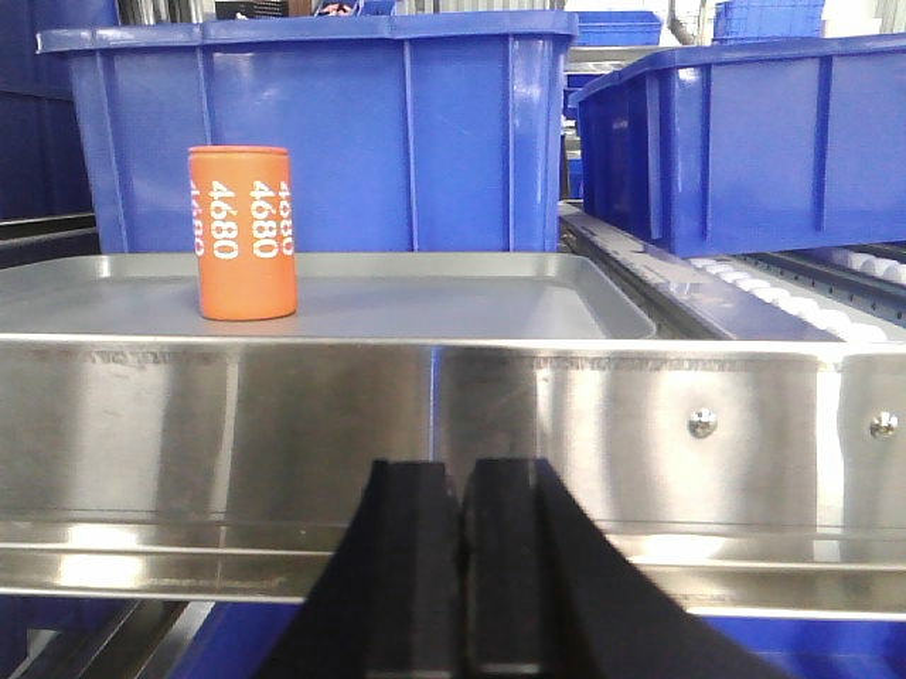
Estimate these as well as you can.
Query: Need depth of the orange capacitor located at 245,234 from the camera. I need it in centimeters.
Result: 32.8 cm, roughly.
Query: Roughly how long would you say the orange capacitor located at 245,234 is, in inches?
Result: 3.2 in, roughly.
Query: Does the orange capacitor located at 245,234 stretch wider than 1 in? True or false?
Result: True
